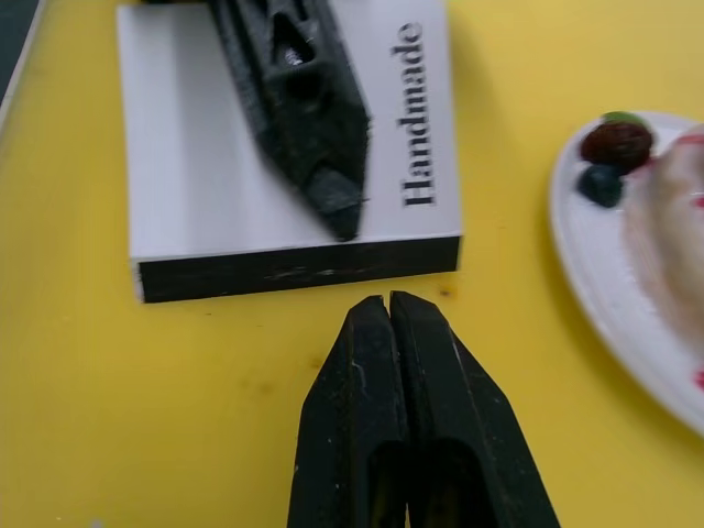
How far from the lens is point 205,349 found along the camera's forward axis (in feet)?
0.340

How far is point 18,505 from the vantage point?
3.36 inches

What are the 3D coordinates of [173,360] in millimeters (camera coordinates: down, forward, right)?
(22, 101, -43)

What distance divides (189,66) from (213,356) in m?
0.075

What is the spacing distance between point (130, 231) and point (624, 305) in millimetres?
129

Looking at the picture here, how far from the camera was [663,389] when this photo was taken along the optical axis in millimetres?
108

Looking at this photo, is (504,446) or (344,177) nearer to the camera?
(504,446)

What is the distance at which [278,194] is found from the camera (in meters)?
0.108

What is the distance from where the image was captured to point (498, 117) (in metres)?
0.157

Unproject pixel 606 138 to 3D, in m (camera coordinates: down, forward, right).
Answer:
(-0.040, 0.132, 0.078)

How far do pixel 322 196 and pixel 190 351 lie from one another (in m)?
0.049

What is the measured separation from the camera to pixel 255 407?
0.100 metres

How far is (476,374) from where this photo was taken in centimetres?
7.0

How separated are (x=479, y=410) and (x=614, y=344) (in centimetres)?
6.8

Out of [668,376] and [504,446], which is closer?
[504,446]

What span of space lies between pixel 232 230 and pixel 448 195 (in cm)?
5.9

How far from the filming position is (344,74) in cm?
10.1

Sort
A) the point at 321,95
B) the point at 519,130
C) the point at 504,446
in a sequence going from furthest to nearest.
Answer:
1. the point at 519,130
2. the point at 321,95
3. the point at 504,446

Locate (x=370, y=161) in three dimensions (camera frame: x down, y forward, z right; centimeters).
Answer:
(-2.8, 11.3, 0.4)

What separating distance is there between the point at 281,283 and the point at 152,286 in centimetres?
3.1

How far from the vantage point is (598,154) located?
13.3cm

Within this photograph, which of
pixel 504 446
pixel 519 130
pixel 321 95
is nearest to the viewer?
pixel 504 446
